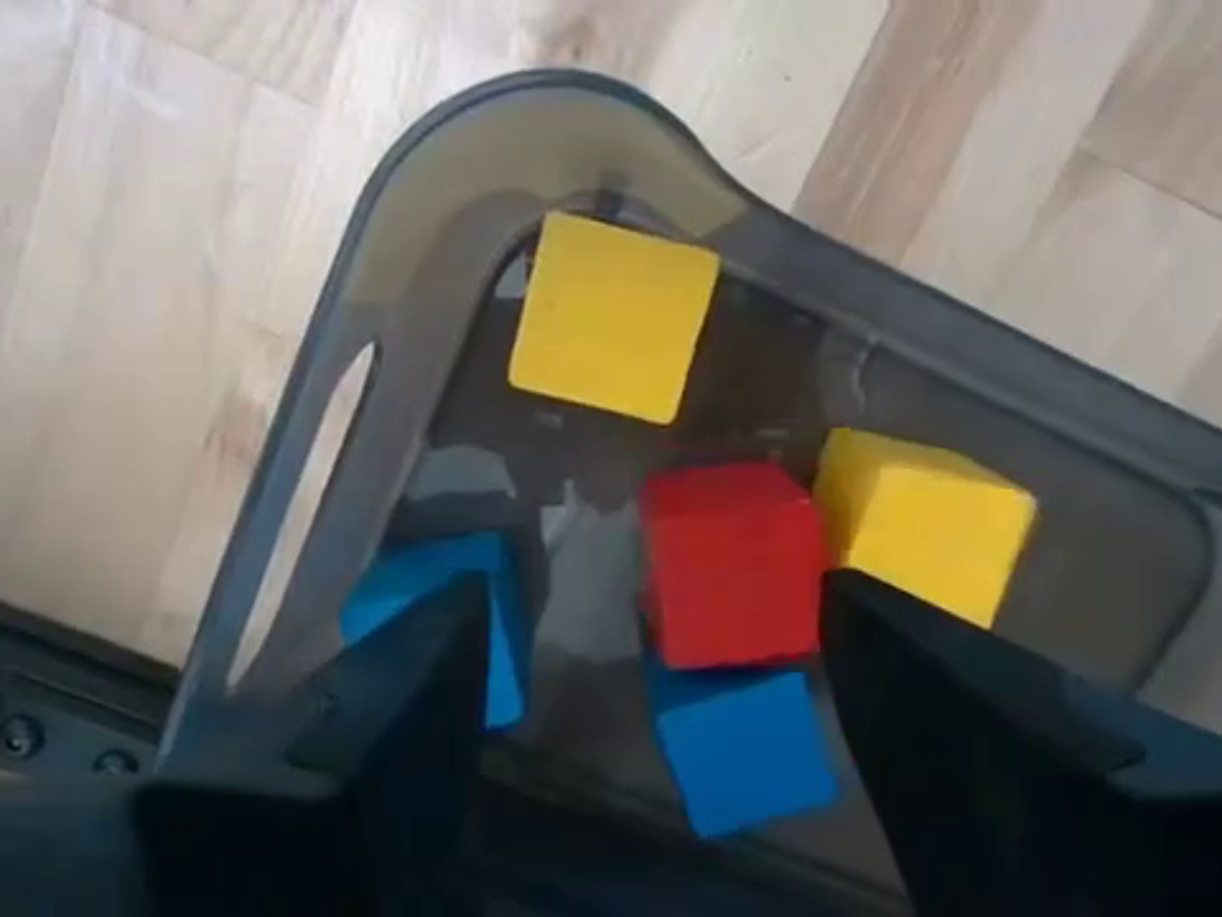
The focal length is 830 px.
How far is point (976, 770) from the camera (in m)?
0.07
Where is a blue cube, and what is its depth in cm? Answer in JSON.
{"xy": [742, 747], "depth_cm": 15.7}
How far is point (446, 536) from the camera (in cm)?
18.4
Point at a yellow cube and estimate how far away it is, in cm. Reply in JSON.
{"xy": [617, 312], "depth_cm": 13.8}
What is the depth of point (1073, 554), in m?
0.19
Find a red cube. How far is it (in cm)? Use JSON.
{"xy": [731, 561], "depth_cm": 14.6}
